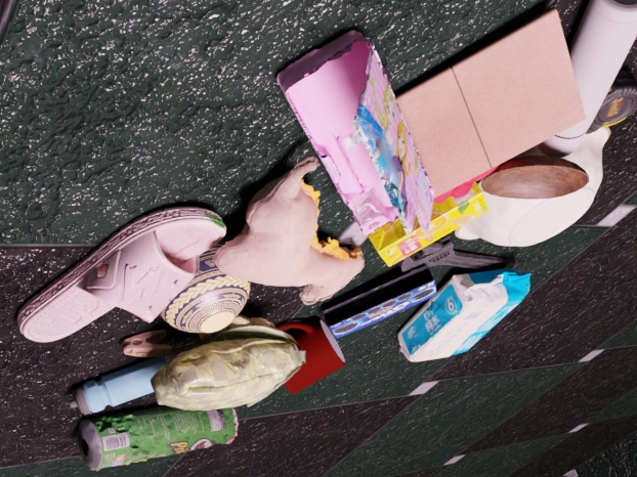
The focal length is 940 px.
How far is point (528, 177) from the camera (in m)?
1.027
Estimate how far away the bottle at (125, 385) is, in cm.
117.1
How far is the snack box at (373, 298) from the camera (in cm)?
125.5
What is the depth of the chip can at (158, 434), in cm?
131.1
